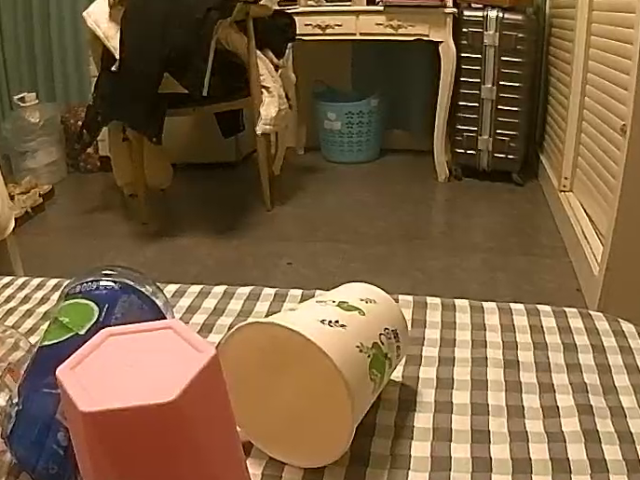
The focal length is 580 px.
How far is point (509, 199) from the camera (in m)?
2.152
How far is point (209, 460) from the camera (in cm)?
16.6
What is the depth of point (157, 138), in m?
1.698
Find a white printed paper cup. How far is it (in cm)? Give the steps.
Location: (316, 381)
Endpoints: (294, 306), (351, 445)
Apparent size = √((351 − 294)² + (445 − 306)²) = 150 px
Real size ≈ 6.4 cm
Depth = focal length × real size / apparent size = 580 × 6.4 / 150 = 24.7 cm
